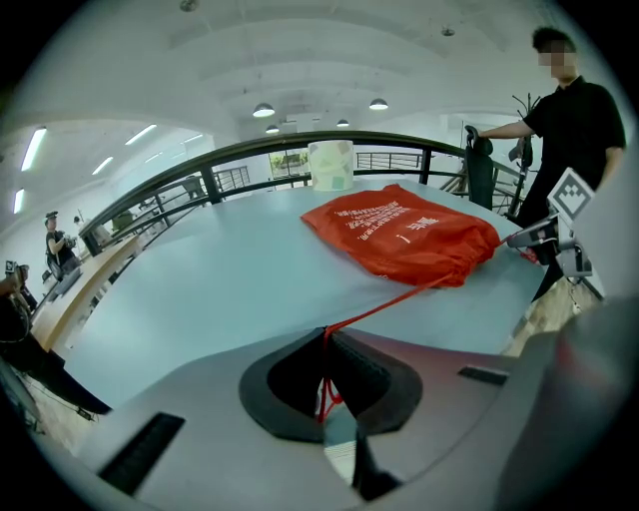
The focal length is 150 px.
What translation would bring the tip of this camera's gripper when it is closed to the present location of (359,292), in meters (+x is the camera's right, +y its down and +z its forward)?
(0.035, -0.009, 0.046)

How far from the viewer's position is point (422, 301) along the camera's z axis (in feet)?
0.461

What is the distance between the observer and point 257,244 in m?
0.264

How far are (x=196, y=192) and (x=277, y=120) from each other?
4061mm

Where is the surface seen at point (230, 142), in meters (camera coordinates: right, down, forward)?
(-3.079, -3.777, 4.026)

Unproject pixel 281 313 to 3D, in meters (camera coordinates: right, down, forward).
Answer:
(-0.039, 0.063, 0.142)

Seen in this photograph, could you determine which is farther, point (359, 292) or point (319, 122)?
point (319, 122)

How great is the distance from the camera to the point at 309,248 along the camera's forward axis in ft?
0.780

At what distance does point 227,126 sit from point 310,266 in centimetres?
604.7

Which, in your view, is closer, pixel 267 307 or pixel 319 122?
pixel 267 307

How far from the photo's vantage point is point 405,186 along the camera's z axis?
59.7 centimetres

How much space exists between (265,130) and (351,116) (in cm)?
332.4

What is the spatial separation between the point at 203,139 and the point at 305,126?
11.978ft

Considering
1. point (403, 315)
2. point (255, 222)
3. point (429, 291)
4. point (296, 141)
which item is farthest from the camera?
point (296, 141)

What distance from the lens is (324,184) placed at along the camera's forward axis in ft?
1.780

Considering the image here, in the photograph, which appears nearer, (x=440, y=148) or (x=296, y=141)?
(x=296, y=141)

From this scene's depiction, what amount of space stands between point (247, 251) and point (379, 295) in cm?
22.0

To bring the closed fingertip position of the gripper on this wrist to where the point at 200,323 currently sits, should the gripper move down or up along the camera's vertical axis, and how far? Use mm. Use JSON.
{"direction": "down", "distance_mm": 27}

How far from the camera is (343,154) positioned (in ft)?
1.583

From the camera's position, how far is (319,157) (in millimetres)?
490

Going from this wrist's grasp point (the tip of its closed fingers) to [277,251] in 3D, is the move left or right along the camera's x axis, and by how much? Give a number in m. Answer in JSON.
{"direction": "left", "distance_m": 0.078}

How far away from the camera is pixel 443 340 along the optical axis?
0.098 metres

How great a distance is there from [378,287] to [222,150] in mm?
891

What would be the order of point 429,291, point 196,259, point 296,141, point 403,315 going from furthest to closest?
point 296,141
point 196,259
point 429,291
point 403,315

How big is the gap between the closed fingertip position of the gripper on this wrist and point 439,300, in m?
0.121

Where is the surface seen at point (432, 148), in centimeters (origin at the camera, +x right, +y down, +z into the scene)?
(80.0, -73.6, 78.7)

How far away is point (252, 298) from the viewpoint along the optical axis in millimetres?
160
